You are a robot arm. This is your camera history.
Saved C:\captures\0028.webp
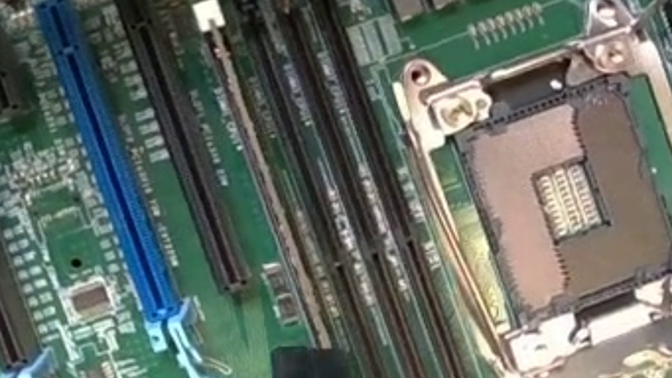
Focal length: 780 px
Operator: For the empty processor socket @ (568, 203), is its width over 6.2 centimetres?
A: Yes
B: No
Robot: B
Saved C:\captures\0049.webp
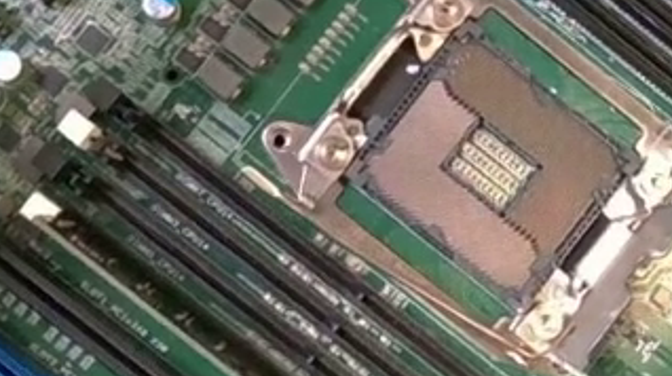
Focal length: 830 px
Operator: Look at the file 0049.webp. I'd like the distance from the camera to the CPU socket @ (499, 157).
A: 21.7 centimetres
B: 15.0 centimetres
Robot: A
